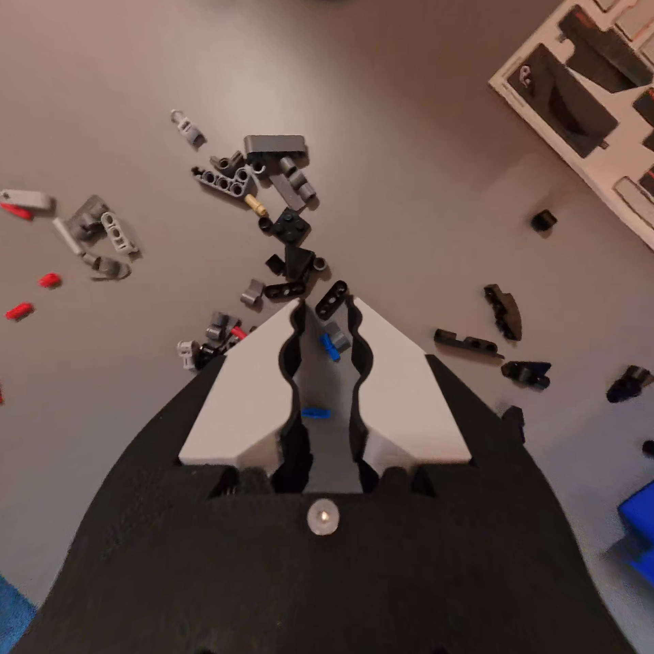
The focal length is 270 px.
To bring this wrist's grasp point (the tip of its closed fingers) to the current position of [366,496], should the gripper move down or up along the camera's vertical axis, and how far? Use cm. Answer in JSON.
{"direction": "down", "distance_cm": 4.7}

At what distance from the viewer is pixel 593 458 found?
15.4 cm

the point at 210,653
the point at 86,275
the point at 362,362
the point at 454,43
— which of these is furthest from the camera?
the point at 86,275

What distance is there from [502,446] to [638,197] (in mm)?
166

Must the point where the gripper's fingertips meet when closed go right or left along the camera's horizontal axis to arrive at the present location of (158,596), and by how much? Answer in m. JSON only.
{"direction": "left", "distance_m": 0.025}

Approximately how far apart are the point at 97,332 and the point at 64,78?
0.14 meters

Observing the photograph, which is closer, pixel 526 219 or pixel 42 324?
pixel 526 219

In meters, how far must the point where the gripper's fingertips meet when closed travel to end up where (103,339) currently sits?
0.14

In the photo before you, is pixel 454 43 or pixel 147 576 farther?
pixel 454 43

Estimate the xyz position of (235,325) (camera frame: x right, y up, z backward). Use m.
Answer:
(-0.053, 0.001, -0.158)

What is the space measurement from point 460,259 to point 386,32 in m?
0.12

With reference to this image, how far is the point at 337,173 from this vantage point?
0.487ft

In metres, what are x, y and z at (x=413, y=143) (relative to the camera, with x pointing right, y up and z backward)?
(0.045, 0.096, -0.144)

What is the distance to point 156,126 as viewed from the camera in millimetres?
151

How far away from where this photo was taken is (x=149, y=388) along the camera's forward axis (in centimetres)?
16.8

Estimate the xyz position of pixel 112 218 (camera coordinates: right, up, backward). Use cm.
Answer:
(-12.1, 6.1, -15.5)

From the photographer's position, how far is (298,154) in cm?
14.5

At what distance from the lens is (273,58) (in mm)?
144

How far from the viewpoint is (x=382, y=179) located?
0.483 feet

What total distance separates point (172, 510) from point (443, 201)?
166 mm

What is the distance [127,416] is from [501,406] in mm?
224

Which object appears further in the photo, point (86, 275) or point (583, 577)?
point (86, 275)

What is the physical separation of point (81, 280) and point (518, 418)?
0.26 meters

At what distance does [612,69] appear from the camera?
134 mm

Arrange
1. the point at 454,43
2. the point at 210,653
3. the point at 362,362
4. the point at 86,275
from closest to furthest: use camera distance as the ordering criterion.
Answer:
the point at 210,653 → the point at 362,362 → the point at 454,43 → the point at 86,275

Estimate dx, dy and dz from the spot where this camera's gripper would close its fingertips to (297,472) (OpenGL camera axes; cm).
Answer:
(-1.9, -10.3, -1.4)

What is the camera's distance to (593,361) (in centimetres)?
14.9
